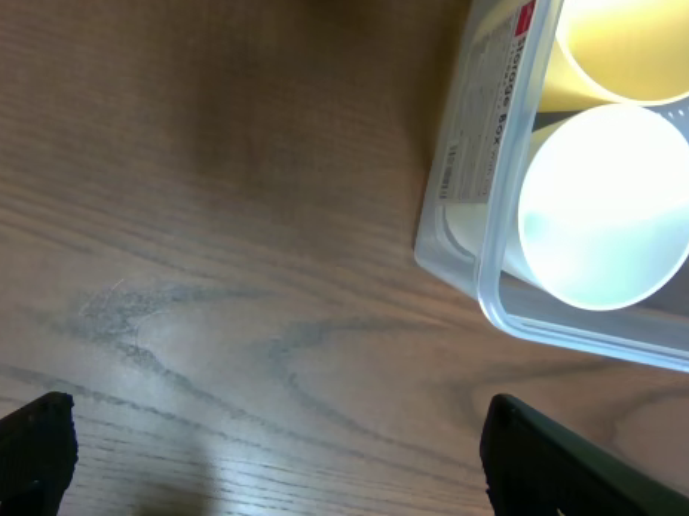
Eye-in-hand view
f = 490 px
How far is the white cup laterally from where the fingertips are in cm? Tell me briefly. Just about 13.3 cm right.
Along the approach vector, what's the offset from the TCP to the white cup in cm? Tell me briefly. Approximately 10.8 cm.
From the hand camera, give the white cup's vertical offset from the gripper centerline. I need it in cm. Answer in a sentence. Nudge it 0.7 cm up.
